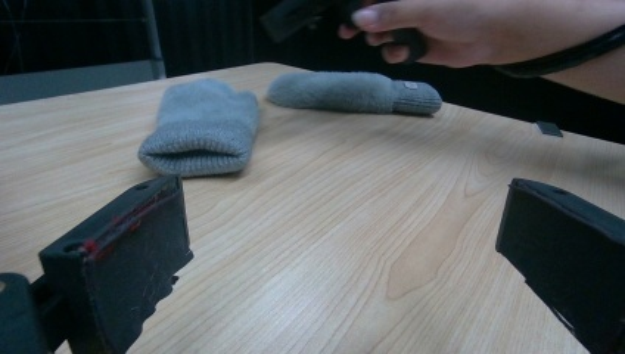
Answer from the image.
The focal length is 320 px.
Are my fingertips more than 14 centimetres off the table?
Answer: no
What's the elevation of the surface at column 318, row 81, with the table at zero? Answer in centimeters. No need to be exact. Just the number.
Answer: 3
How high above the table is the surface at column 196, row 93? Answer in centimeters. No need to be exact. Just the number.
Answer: 3
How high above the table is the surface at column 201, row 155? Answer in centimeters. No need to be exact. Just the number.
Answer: 2
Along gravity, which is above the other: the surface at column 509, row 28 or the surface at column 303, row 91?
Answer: surface at column 509, row 28
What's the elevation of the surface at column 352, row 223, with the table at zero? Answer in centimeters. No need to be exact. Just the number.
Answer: 0
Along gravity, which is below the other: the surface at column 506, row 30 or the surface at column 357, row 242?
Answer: surface at column 357, row 242
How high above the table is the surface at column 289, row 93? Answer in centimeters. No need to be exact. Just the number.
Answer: 2
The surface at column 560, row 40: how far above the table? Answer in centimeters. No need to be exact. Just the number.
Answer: 11
